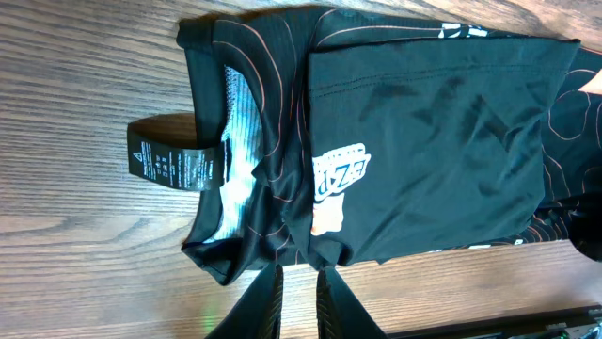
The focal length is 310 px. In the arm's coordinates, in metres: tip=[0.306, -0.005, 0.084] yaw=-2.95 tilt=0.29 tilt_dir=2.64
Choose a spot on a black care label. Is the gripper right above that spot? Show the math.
Black care label: at (189, 169)
Going straight down, the gripper lands at: (266, 147)
Gap right in the picture ≈ -0.040 m
Gap up in the picture ≈ -0.011 m
Picture right, in the arm's axes = (cos(yaw), sin(yaw)) = (cos(-2.95), sin(-2.95)) = (-0.982, -0.190)
Picture up, in the arm's axes = (-sin(yaw), cos(yaw)) = (0.190, -0.982)
Move = gap right × picture right + gap up × picture up = -0.040 × (-0.982, -0.190) + (-0.011) × (0.190, -0.982) = (0.037, 0.018) m
Target = tip + move = (0.306, -0.005) + (0.037, 0.018) = (0.343, 0.013) m
Distance to move = √(0.037² + 0.018²) = 0.041 m
Lined up (within 0.02 m)? 0.041 ≥ 0.02, so no
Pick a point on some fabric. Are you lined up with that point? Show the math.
Fabric: at (404, 103)
Going straight down, the gripper lands at: (266, 147)
Gap right in the picture ≈ 0.082 m
Gap up in the picture ≈ 0.011 m
Picture right, in the arm's axes = (cos(yaw), sin(yaw)) = (cos(-2.95), sin(-2.95)) = (-0.982, -0.190)
Picture up, in the arm's axes = (-sin(yaw), cos(yaw)) = (0.190, -0.982)
Move = gap right × picture right + gap up × picture up = 0.082 × (-0.982, -0.190) + 0.011 × (0.190, -0.982) = (-0.078, -0.026) m
Target = tip + move = (0.306, -0.005) + (-0.078, -0.026) = (0.228, -0.031) m
Distance to move = √((-0.078)² + (-0.026)²) = 0.082 m
Lined up (within 0.02 m)? 0.082 ≥ 0.02, so no
